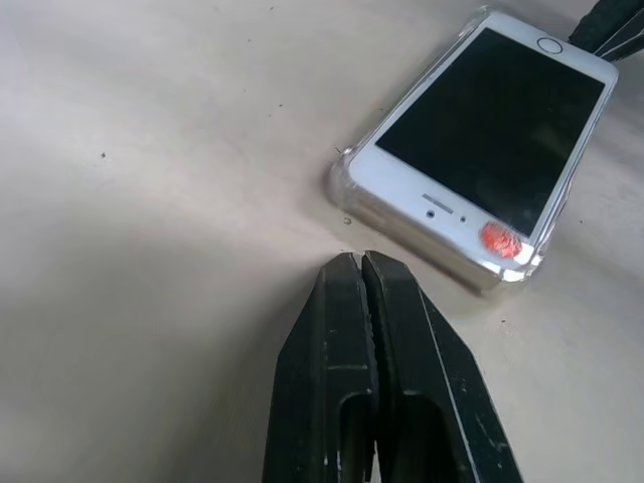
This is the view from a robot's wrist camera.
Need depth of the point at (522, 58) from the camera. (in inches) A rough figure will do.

Around 6 in.

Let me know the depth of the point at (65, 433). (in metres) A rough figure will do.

Roughly 0.08 m.

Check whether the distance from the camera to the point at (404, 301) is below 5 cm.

No.

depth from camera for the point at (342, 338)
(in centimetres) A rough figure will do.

The point at (342, 338) sits about 6 cm away.

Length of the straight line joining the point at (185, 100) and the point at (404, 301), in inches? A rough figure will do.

About 4 in, straight-line.

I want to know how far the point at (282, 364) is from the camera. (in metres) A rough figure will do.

The camera is 0.06 m from the point at (282, 364).

